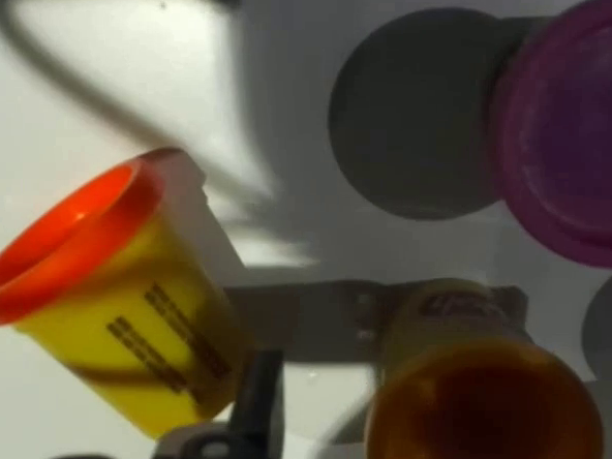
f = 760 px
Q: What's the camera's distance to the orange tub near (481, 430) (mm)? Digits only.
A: 164
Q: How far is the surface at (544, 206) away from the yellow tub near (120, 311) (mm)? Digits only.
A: 93
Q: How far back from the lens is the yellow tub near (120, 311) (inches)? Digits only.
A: 6.6
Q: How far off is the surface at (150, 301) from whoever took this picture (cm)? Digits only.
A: 17.2
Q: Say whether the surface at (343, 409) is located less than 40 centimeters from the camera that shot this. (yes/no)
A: yes
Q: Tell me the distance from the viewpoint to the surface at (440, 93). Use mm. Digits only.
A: 191
